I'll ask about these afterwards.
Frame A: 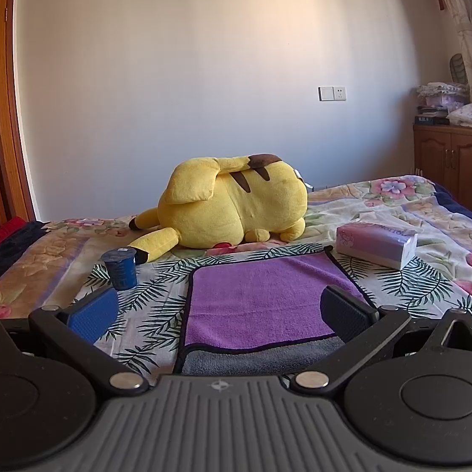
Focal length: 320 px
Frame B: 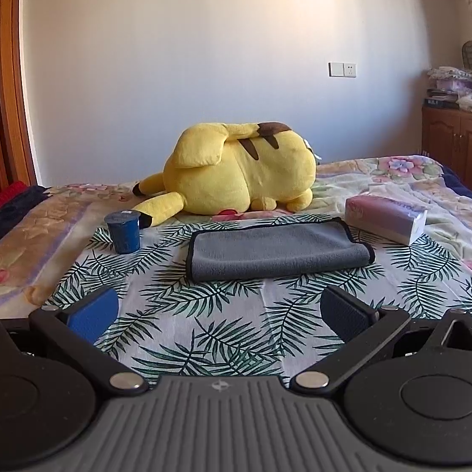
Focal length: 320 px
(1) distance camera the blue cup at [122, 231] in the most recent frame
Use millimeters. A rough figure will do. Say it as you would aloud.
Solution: five hundred forty-two millimetres
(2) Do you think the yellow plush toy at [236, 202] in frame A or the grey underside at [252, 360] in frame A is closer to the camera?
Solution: the grey underside
